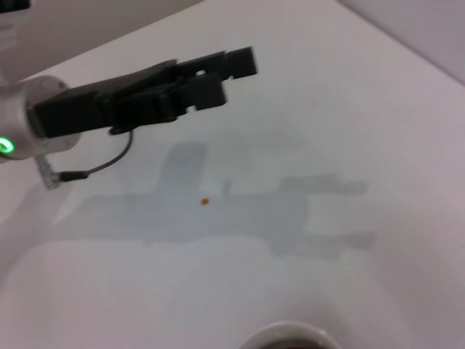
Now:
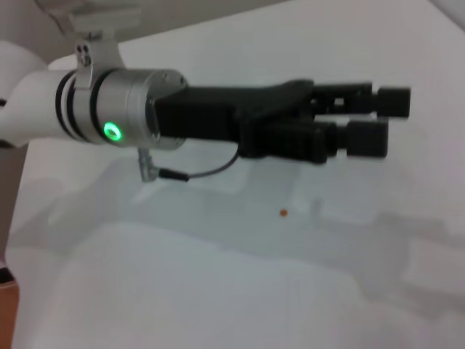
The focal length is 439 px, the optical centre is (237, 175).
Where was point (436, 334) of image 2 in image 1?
[340, 269]
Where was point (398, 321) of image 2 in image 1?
[307, 266]
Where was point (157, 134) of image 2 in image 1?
[44, 138]
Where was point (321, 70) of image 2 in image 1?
hidden
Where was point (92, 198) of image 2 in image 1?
[16, 226]
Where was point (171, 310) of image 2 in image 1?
[106, 309]
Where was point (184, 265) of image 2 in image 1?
[113, 265]
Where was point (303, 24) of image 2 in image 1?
[196, 29]
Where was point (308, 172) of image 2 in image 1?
[217, 158]
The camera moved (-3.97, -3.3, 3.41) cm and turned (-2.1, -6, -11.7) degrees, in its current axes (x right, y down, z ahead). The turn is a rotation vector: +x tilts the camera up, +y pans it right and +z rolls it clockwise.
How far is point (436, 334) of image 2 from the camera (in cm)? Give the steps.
Match in image 1: (340, 269)
Lens distortion: small
Without the rotation = (340, 269) rotated by (2.1, 6, 11.7) degrees = (368, 279)
Parallax in x = 368 − 436 = -68 px
Pixels from centre = 368 − 237 = 131 px
Depth = (focal length × move right − pixels from centre × move ahead) ÷ parallax = (439 × (-3.97) − 131 × 3.41) ÷ (-68) = (-1742.83 − 446.71) ÷ (-68) = -2189.54 ÷ (-68) = 32.2 cm
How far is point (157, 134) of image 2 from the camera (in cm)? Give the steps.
Match in image 1: (44, 138)
Lens distortion: small
Without the rotation = (44, 138) rotated by (2.1, 6, 11.7) degrees = (108, 91)
Parallax in x = 108 − 157 = -49 px
Pixels from centre = 108 − 237 = -129 px
Depth = (focal length × move right − pixels from centre × move ahead) ÷ parallax = (439 × (-3.97) − (-129) × 3.41) ÷ (-49) = (-1742.83 − (-439.89)) ÷ (-49) = -1302.94 ÷ (-49) = 26.6 cm
